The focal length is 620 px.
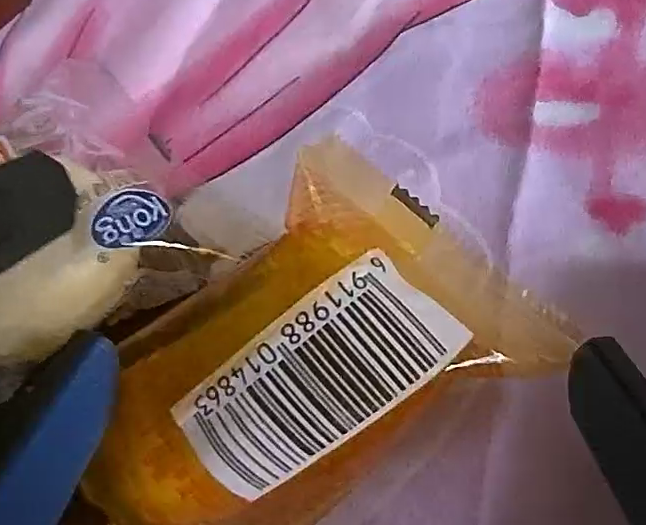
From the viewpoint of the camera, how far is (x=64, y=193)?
0.120 meters

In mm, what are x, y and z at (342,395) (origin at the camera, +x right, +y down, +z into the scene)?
(3, 23, 103)

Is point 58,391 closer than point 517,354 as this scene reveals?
Yes

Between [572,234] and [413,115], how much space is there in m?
0.056

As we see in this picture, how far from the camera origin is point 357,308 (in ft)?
0.349

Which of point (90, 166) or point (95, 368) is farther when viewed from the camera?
point (90, 166)

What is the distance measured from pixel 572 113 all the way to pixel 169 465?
0.136 meters

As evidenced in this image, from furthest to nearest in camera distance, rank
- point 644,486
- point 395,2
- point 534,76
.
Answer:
point 395,2, point 534,76, point 644,486

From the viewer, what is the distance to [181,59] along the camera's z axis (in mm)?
194

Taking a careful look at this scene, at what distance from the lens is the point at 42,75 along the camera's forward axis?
0.198 meters

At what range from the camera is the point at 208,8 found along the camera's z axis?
201 mm

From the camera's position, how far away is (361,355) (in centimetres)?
10.4

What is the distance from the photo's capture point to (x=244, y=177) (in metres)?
0.171

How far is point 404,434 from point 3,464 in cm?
8.7

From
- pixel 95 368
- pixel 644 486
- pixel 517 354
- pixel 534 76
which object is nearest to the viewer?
pixel 644 486

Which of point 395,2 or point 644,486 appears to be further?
point 395,2

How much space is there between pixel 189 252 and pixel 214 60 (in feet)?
0.234

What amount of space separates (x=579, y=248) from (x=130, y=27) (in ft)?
0.545

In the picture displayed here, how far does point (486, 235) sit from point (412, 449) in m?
0.056

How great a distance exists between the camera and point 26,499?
0.255 feet

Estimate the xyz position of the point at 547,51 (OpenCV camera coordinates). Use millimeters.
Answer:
(68, -62, 169)

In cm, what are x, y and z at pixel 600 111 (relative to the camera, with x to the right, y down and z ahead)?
(7.8, -4.1, 15.7)

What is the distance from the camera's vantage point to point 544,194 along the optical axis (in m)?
0.151
